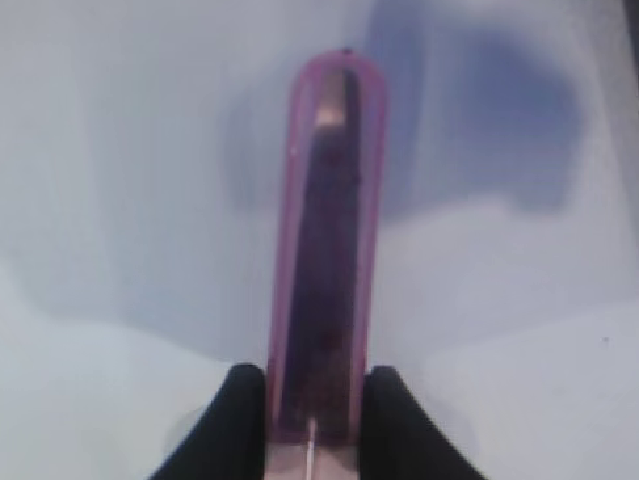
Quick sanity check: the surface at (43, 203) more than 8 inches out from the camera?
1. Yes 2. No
2. No
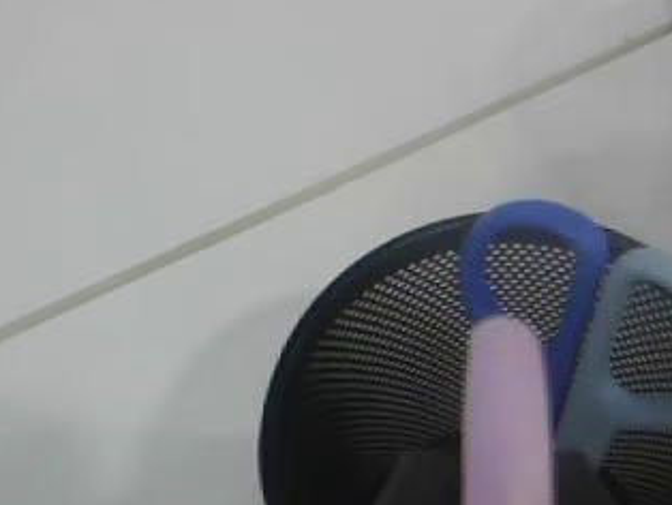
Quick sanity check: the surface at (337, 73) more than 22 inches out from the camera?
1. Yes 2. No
2. No
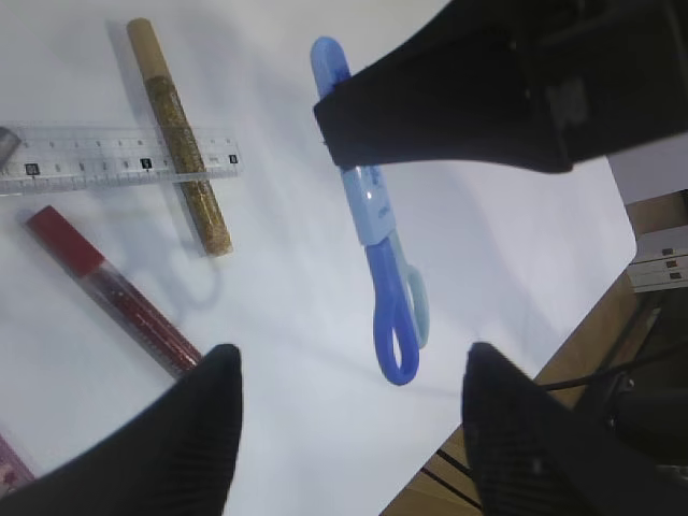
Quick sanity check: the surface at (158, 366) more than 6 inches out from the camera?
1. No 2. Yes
2. Yes
